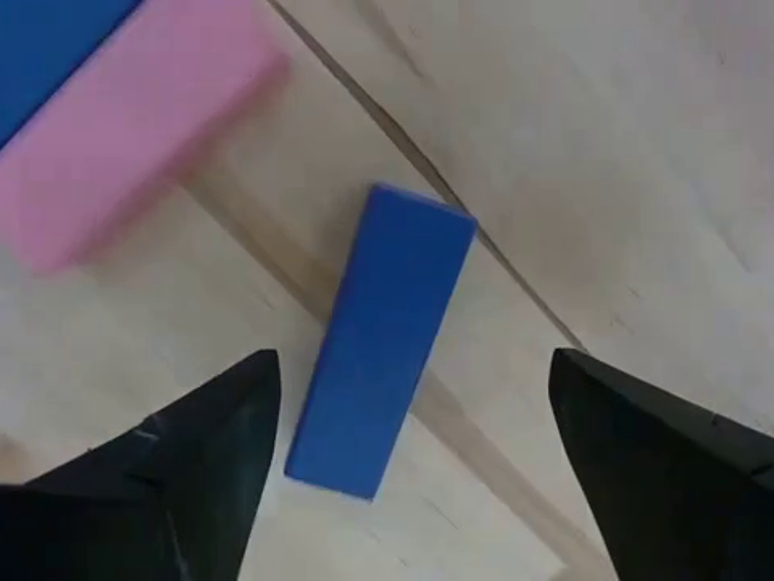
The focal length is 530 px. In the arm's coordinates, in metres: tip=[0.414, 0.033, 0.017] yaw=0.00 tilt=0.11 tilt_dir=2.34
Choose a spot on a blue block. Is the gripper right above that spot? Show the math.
Blue block: at (381, 338)
Going straight down, the gripper lands at: (427, 350)
Gap right in the picture ≈ -0.011 m
Gap up in the picture ≈ 0.003 m
Picture right, in the arm's axes = (cos(yaw), sin(yaw)) = (cos(0.00), sin(0.00)) = (1.000, 0.000)
Picture up, in the arm's axes = (-sin(yaw), cos(yaw)) = (0.000, 1.000)
Move = gap right × picture right + gap up × picture up = -0.011 × (1.000, 0.000) + 0.003 × (0.000, 1.000) = (-0.011, 0.003) m
Target = tip + move = (0.414, 0.033) + (-0.011, 0.003) = (0.403, 0.036) m
Length of the move = √((-0.011)² + 0.003²) = 0.011 m
Lined up (within 0.02 m)? 0.011 < 0.02, so yes
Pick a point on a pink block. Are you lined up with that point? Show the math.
Pink block: at (123, 146)
Going straight down, the gripper lands at: (427, 350)
Gap right in the picture ≈ -0.065 m
Gap up in the picture ≈ 0.046 m
Picture right, in the arm's axes = (cos(yaw), sin(yaw)) = (cos(0.00), sin(0.00)) = (1.000, 0.000)
Picture up, in the arm's axes = (-sin(yaw), cos(yaw)) = (0.000, 1.000)
Move = gap right × picture right + gap up × picture up = -0.065 × (1.000, 0.000) + 0.046 × (0.000, 1.000) = (-0.065, 0.046) m
Target = tip + move = (0.414, 0.033) + (-0.065, 0.046) = (0.349, 0.079) m
Length of the move = √((-0.065)² + 0.046²) = 0.080 m
Lined up (within 0.02 m)? 0.080 ≥ 0.02, so no
